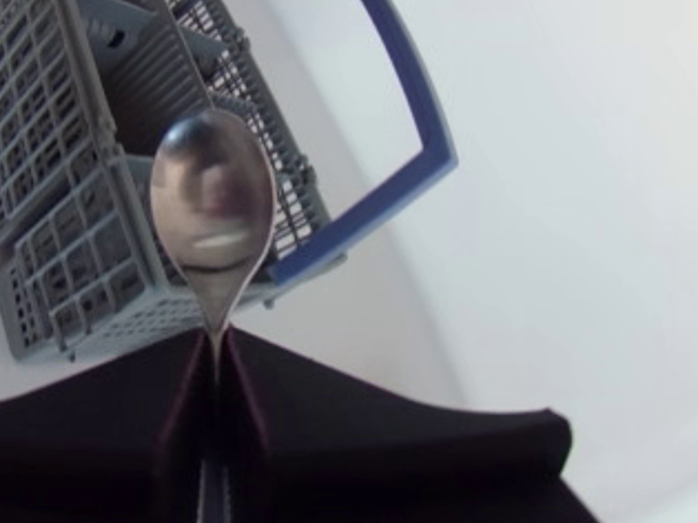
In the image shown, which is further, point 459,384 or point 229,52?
point 459,384

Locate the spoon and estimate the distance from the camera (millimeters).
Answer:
(213,196), 105 millimeters

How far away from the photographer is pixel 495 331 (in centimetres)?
74.8

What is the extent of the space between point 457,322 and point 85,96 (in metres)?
0.68

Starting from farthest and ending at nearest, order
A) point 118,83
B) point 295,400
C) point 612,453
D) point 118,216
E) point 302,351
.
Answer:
point 612,453 > point 302,351 > point 118,83 > point 118,216 > point 295,400

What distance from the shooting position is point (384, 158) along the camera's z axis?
0.78 meters

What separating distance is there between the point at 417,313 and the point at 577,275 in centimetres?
24.8

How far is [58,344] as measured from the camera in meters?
0.17

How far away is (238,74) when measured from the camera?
306 millimetres

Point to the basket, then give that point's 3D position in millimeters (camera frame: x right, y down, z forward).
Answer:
[65,253], at (-107, -1, 171)

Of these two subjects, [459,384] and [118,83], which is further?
[459,384]

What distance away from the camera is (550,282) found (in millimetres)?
713

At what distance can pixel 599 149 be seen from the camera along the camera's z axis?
0.66 metres

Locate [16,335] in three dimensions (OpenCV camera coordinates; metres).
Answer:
(-0.152, 0.039, 0.198)

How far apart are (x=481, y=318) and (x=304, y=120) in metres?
0.39

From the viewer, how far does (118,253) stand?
16.0 cm

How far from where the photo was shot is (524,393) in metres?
0.74

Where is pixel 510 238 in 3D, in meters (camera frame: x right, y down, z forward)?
(0.243, -0.029, 0.727)

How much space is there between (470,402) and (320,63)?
603 mm
